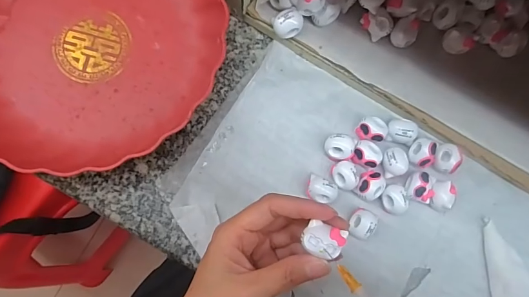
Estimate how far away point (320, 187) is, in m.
0.30
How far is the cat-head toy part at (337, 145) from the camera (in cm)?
31.3
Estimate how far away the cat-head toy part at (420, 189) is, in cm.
31.1
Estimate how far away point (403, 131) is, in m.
0.31
